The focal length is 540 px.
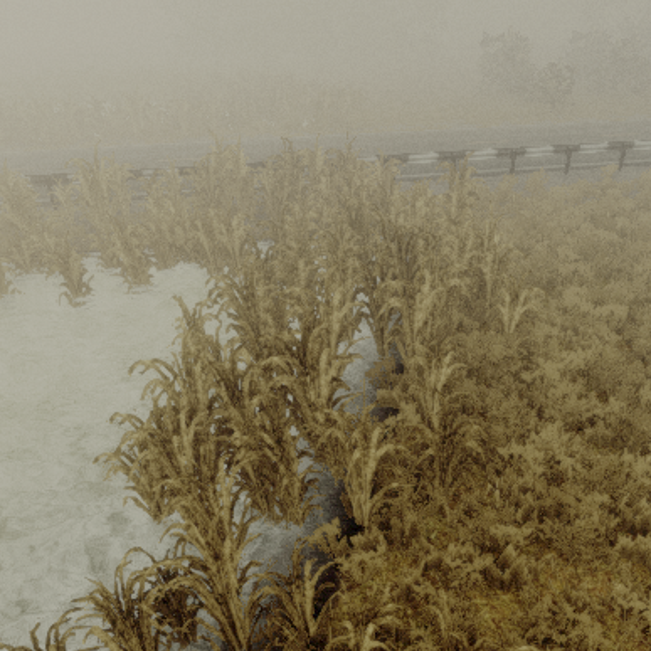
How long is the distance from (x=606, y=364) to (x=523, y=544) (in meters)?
3.62

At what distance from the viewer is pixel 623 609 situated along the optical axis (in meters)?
5.05

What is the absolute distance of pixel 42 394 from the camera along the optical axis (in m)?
9.44

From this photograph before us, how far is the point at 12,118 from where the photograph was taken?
24066 millimetres

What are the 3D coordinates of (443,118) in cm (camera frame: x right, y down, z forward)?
(605, -1044, 2777)

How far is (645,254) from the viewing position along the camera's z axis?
11.5 m

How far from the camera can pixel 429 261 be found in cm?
991

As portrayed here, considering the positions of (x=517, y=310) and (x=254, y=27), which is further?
(x=254, y=27)

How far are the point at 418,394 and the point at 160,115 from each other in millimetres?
22774

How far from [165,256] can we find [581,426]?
31.0ft

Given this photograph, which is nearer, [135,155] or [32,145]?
[135,155]

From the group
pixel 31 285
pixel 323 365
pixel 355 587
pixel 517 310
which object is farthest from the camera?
pixel 31 285

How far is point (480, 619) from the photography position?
15.2 ft

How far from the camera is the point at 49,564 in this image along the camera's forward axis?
6.13 m

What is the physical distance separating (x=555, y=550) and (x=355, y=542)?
220cm

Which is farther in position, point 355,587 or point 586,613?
point 355,587

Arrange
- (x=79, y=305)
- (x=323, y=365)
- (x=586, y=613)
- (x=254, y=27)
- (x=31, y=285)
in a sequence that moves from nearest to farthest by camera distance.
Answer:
(x=586, y=613)
(x=323, y=365)
(x=79, y=305)
(x=31, y=285)
(x=254, y=27)

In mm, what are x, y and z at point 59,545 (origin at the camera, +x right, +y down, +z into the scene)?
(-3137, 2626, 6359)

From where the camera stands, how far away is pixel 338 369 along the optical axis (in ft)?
27.2

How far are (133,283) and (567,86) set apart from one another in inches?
1075

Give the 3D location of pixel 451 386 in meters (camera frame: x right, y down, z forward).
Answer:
(1.83, 0.89, 7.67)
